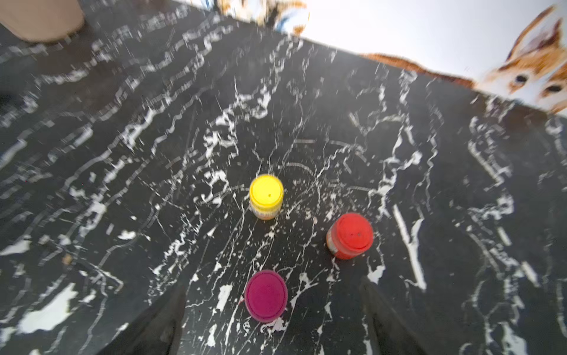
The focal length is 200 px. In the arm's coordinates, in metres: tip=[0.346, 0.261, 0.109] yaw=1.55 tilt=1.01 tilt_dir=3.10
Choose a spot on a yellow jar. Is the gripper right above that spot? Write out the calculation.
Yellow jar: at (265, 196)
Going straight down, the gripper lands at: (272, 299)
Error right in the image ~ -0.009 m
Error up in the image ~ 0.078 m
Image right, in the arm's axes = (cos(yaw), sin(yaw)) = (cos(1.55), sin(1.55)) = (0.021, 1.000)
Image up, in the arm's axes = (-sin(yaw), cos(yaw)) = (-1.000, 0.021)
Move = error right * image right + error up * image up = -0.009 * (0.021, 1.000) + 0.078 * (-1.000, 0.021) = (-0.078, -0.007) m
Target = tip + move = (0.346, 0.261) + (-0.078, -0.007) = (0.268, 0.254) m
Distance to move = sqrt((-0.078)**2 + (-0.007)**2) = 0.078 m
Lined up (within 0.02 m)? 0.078 >= 0.02, so no
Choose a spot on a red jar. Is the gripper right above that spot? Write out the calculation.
Red jar: at (349, 235)
Going straight down, the gripper lands at: (272, 299)
Error right in the image ~ 0.066 m
Error up in the image ~ 0.046 m
Image right, in the arm's axes = (cos(yaw), sin(yaw)) = (cos(1.55), sin(1.55)) = (0.021, 1.000)
Image up, in the arm's axes = (-sin(yaw), cos(yaw)) = (-1.000, 0.021)
Move = error right * image right + error up * image up = 0.066 * (0.021, 1.000) + 0.046 * (-1.000, 0.021) = (-0.045, 0.067) m
Target = tip + move = (0.346, 0.261) + (-0.045, 0.067) = (0.301, 0.328) m
Distance to move = sqrt((-0.045)**2 + 0.067**2) = 0.081 m
Lined up (within 0.02 m)? 0.081 >= 0.02, so no
